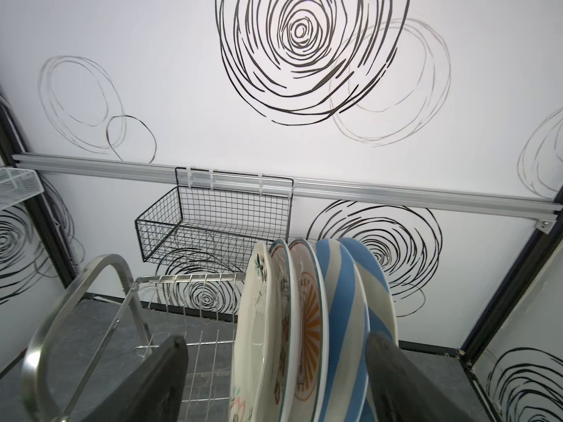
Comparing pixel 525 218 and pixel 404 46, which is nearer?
pixel 404 46

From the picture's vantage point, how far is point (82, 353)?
1.922 feet

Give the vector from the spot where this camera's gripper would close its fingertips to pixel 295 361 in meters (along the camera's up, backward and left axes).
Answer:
(-0.056, -0.083, -0.014)

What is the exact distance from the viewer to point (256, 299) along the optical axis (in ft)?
1.007

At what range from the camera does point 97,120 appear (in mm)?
522

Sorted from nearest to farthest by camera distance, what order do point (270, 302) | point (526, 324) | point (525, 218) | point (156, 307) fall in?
point (270, 302)
point (525, 218)
point (526, 324)
point (156, 307)

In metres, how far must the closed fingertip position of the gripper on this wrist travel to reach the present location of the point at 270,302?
0.105

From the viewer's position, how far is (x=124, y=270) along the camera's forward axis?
327 millimetres

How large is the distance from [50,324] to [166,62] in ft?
1.444

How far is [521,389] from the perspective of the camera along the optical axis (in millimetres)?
534

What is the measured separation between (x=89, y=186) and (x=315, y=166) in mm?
585

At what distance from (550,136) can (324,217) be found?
42.5 centimetres

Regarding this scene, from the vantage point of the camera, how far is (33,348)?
0.653 ft

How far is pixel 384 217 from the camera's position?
547 mm

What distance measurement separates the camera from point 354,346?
208mm

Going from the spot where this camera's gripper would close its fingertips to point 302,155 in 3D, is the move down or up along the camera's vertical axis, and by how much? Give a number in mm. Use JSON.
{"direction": "up", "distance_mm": 159}

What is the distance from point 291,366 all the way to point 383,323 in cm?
8.6

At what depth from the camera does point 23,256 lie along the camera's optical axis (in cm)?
60.8

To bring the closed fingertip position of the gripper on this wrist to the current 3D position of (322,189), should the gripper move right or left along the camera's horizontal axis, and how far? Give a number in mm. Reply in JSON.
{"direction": "right", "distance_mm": 91}

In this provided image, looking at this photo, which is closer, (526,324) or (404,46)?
(404,46)

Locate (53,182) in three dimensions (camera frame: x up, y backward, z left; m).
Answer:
(0.071, -0.613, 0.611)

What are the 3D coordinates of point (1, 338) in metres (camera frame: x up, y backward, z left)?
(-0.300, -0.572, 0.706)

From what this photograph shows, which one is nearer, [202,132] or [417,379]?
[417,379]

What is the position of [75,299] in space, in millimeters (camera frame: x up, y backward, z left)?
(-86, -239, 214)

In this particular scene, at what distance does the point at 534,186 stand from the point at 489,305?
296 mm

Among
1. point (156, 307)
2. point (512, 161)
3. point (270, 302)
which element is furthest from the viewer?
point (156, 307)

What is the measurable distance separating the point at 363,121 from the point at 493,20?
0.223m
